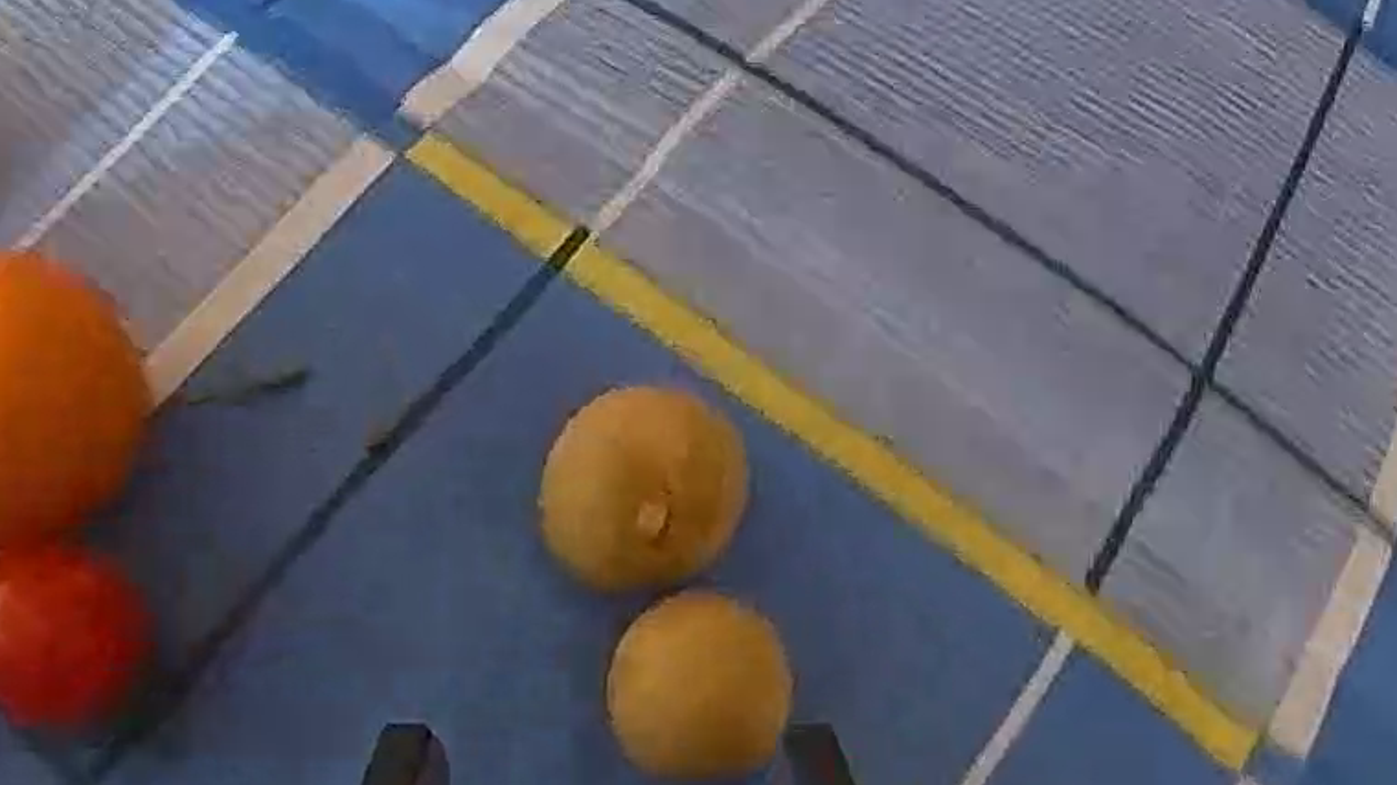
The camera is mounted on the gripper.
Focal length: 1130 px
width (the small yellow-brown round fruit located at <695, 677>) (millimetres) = 23
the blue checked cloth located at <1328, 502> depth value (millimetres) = 160
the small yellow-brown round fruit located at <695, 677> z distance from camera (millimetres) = 136
